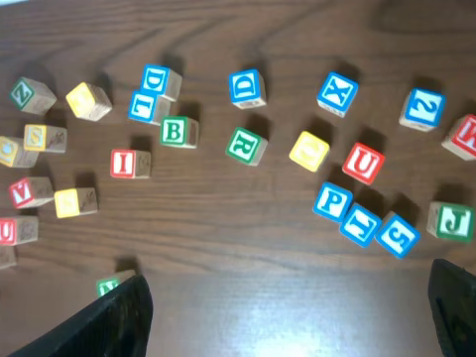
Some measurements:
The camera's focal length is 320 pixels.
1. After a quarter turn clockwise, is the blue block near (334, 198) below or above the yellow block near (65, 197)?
below
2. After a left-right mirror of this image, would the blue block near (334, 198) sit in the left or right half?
left
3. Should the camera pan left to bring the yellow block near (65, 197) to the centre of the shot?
yes
